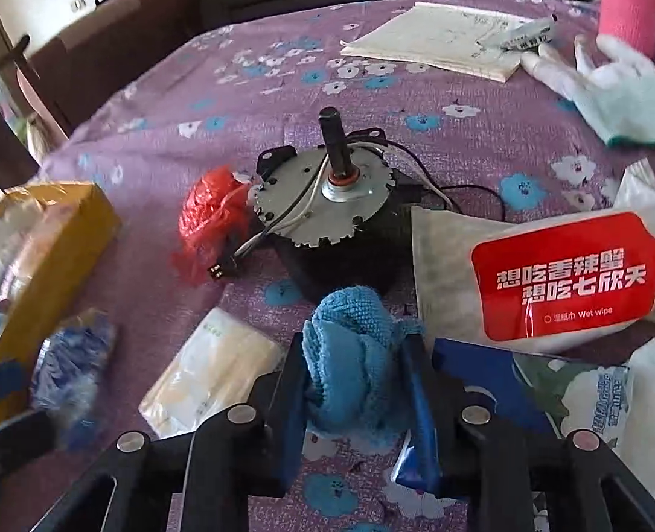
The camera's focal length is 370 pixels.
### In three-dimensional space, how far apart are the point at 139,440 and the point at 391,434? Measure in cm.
7.7 cm.

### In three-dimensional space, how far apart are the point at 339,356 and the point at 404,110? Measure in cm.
21.5 cm.

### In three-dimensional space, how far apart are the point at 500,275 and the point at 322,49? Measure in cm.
36.7 cm.

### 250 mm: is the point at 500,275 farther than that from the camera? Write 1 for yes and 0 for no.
0

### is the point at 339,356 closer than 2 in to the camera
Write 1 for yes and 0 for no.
0

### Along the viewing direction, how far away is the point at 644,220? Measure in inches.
3.9 in.

